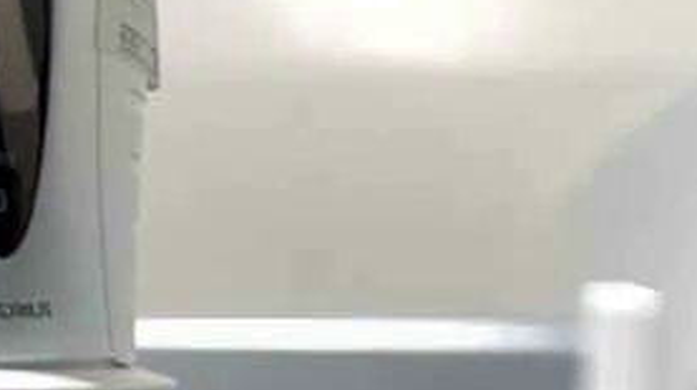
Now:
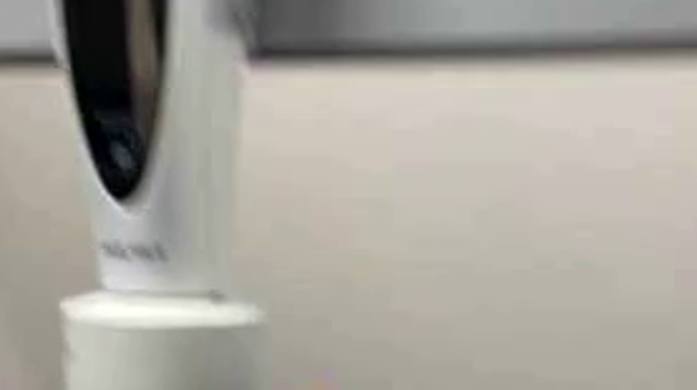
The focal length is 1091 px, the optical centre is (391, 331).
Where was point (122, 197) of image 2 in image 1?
moved
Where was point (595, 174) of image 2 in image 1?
out of view
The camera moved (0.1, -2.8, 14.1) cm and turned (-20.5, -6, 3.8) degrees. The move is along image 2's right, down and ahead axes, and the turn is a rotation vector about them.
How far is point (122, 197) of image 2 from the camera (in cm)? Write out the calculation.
In image 1: it moved, so can't triangulate
Depth ≈ 18.2 cm
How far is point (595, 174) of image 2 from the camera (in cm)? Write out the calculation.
In image 1: out of view, so can't triangulate
Depth ≈ 86.2 cm
